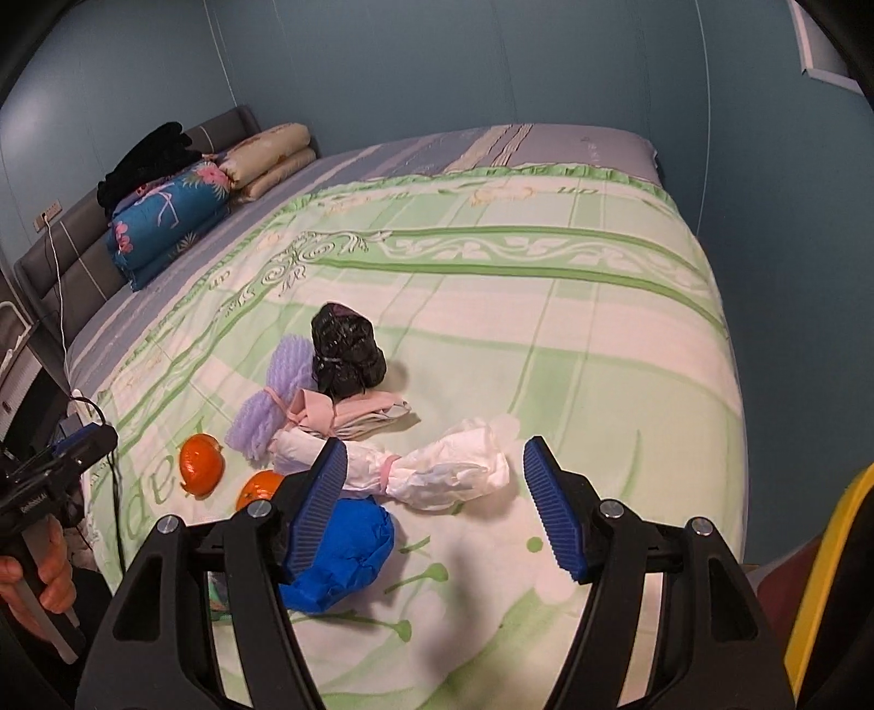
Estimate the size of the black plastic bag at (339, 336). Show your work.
Real span ~ 8.0 cm
Edge pixels: (329, 302), (357, 393)
Apparent span = sqrt((357 - 329)**2 + (393 - 302)**2) = 95 px
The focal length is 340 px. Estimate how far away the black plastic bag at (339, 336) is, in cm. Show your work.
Depth = focal length * real span / apparent span = 340 * 8.0 / 95 = 28.6 cm
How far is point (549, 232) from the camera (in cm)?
36.9
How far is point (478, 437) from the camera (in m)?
0.183
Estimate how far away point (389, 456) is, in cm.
20.6
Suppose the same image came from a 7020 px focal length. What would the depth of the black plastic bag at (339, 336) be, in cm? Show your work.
Depth = focal length * real span / apparent span = 7020 * 8.0 / 95 = 591.2 cm
